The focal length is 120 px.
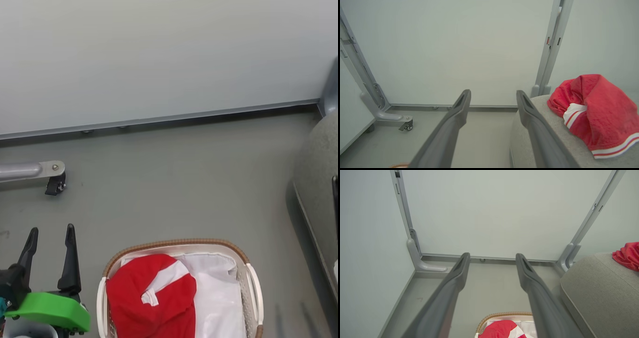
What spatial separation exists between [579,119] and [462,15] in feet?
1.822

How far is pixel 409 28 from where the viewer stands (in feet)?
1.716

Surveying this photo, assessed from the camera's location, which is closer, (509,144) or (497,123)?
(509,144)

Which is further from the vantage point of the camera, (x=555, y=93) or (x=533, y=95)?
(x=533, y=95)

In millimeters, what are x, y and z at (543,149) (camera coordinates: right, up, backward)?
(28, -34, -59)

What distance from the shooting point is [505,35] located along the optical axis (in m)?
0.544

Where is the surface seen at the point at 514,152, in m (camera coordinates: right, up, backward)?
(0.088, -0.247, -0.404)

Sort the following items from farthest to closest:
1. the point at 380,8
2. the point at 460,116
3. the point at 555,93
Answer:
the point at 380,8 → the point at 555,93 → the point at 460,116

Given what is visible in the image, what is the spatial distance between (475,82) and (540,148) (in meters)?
0.618

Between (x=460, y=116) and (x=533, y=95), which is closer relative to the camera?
(x=460, y=116)

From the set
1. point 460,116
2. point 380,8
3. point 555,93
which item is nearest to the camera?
point 460,116

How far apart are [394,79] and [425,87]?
17.8 centimetres

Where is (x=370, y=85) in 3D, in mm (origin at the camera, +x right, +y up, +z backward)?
(-702, -11, -637)

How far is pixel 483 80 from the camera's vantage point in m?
0.661

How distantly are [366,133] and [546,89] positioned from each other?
110.5 centimetres

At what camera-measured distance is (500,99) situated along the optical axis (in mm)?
724

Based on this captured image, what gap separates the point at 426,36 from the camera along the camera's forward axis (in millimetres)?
543

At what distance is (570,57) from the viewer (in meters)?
0.589

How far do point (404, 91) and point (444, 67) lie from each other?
0.323 metres

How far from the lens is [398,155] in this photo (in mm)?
535

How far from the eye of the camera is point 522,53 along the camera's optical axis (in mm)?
586

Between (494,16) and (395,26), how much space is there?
464mm

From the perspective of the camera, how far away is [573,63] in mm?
604
